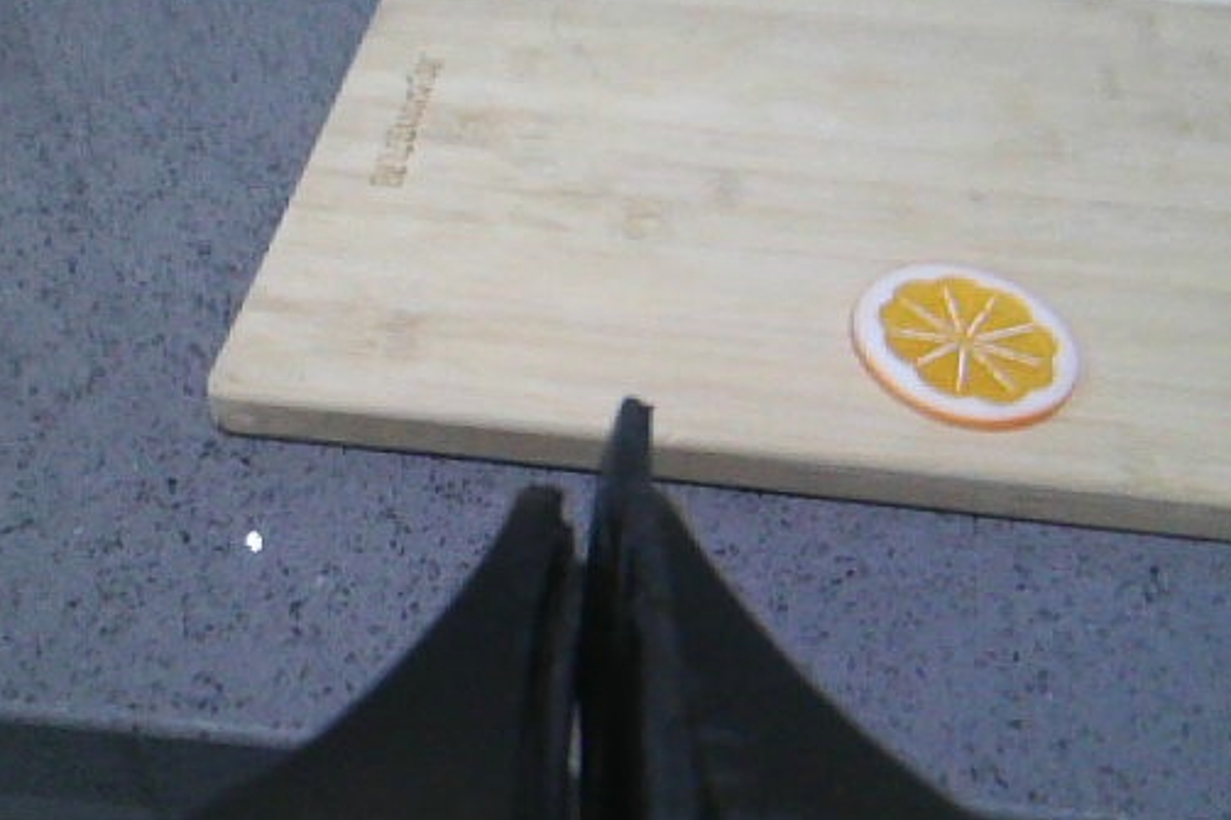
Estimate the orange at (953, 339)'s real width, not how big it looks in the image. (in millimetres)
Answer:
58 mm
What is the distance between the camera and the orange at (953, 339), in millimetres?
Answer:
318 mm
